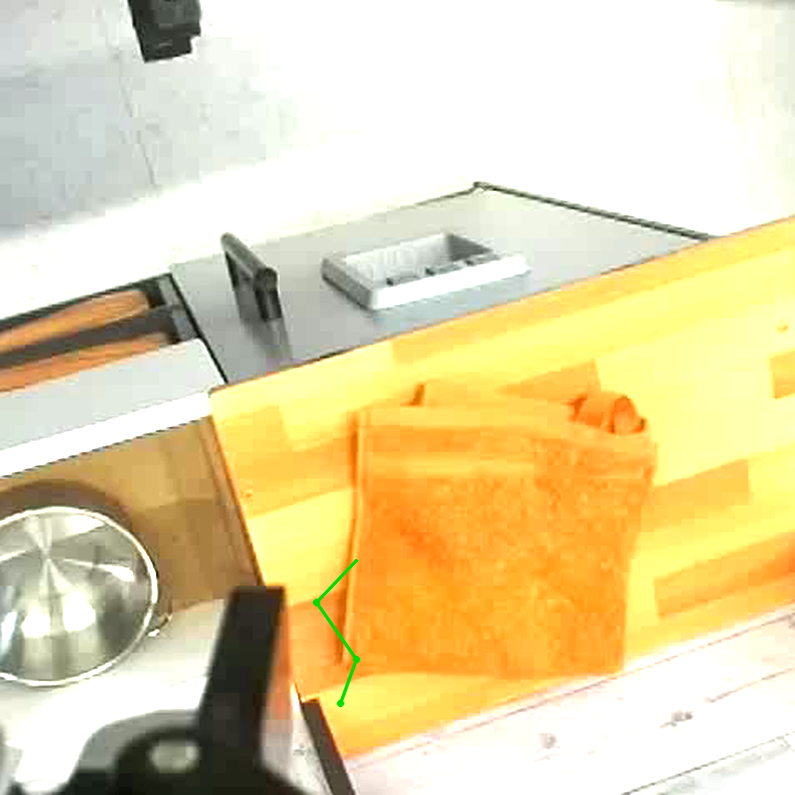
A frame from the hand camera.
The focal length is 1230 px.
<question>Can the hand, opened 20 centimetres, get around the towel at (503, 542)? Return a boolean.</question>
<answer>true</answer>
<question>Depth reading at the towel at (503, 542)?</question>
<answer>about 73.0 centimetres</answer>
